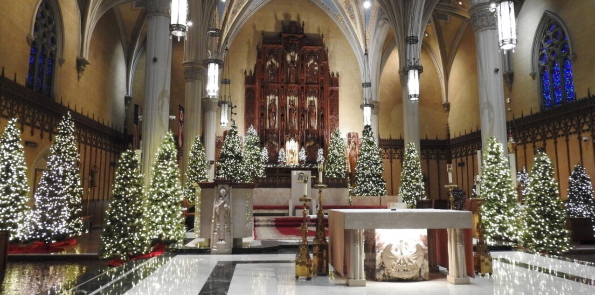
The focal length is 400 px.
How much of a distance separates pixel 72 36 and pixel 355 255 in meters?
17.8

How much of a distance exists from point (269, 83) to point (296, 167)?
618 cm

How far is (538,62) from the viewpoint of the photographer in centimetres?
1897

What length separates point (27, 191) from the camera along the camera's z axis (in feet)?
37.0

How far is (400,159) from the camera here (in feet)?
88.2

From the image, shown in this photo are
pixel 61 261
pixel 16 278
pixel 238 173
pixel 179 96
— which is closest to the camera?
pixel 16 278

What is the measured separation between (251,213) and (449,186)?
465cm

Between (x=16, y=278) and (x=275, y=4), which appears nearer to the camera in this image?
(x=16, y=278)

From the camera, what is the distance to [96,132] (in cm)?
1981

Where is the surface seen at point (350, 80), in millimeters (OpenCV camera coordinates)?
(3683, -4632, 27781)

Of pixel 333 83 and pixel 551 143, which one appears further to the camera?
pixel 333 83

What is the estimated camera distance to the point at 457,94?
85.3 feet

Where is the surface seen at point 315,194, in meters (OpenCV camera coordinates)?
(0.76, 1.92, 16.58)

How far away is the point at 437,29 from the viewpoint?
84.4ft

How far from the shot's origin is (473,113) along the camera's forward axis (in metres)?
24.0

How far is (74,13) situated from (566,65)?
2179 centimetres

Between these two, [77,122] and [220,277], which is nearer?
[220,277]

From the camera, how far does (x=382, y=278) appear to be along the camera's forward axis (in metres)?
5.54

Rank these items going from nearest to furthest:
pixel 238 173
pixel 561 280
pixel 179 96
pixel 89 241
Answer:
pixel 561 280 → pixel 89 241 → pixel 238 173 → pixel 179 96

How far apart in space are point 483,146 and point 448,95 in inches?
632

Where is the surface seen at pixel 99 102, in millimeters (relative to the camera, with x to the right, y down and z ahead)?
(-10246, -2317, 20844)

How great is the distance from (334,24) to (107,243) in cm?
2264

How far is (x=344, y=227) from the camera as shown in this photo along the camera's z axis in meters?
5.09
